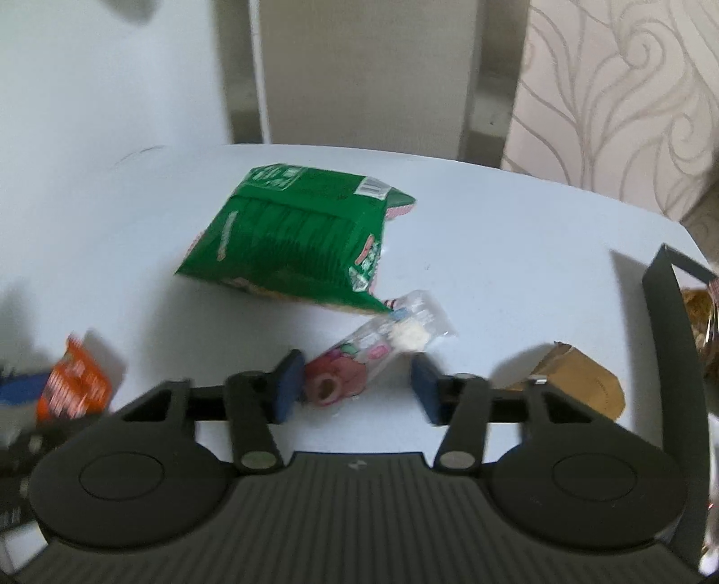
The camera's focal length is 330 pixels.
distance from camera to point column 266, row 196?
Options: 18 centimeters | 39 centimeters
18 centimeters
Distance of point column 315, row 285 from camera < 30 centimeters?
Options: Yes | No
Yes
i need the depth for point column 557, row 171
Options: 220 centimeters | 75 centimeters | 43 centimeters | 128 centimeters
43 centimeters
